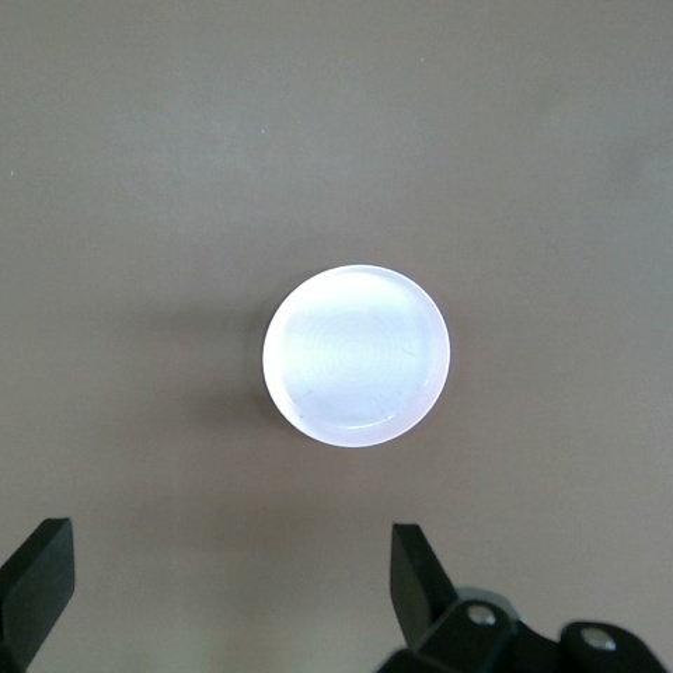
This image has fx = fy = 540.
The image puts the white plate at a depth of 21.6 in.
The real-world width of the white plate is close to 7.4 in.
